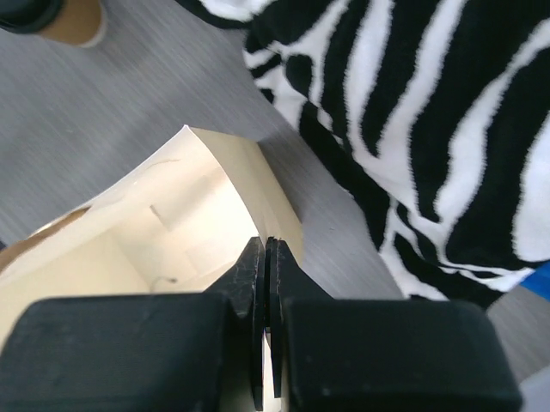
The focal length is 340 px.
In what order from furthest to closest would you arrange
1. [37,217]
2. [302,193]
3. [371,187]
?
[37,217], [302,193], [371,187]

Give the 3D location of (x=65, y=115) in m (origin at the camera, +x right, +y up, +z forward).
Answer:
(-0.253, 0.109, 0.400)

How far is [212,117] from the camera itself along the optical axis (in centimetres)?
38.6

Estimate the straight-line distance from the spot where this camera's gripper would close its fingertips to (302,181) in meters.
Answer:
0.246

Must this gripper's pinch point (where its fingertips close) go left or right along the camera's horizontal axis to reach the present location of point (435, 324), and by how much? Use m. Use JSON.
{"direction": "right", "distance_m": 0.018}

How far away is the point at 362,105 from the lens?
247mm

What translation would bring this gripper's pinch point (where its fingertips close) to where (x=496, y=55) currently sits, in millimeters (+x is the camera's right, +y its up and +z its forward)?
(129, 105, 42)

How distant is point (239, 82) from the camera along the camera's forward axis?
0.378m

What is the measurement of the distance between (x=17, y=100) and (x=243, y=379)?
48.6 cm

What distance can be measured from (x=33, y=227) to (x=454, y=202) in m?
0.482

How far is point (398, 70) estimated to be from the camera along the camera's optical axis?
22.1 centimetres

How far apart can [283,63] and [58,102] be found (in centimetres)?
27.6

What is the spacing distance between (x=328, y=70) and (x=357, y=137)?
5.7 cm

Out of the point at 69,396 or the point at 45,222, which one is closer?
the point at 69,396

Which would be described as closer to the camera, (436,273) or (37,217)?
(436,273)

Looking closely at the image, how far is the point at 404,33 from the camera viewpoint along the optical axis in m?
0.208

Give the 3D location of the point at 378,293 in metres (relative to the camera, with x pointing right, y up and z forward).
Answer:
(0.123, -0.106, 0.402)

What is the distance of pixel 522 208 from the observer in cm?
24.1

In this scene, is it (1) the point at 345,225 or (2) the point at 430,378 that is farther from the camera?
(1) the point at 345,225

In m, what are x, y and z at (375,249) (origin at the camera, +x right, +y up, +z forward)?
(0.116, -0.051, 0.395)

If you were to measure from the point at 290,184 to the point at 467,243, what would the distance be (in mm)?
190

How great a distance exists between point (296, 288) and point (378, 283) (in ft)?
1.119

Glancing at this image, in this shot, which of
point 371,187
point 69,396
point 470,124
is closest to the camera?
point 69,396

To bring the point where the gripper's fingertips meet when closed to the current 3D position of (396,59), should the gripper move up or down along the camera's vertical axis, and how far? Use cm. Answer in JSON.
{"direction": "up", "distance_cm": 11.3}

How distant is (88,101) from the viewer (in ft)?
1.298

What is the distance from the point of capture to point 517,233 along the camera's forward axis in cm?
26.1

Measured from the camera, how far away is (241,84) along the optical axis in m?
0.378
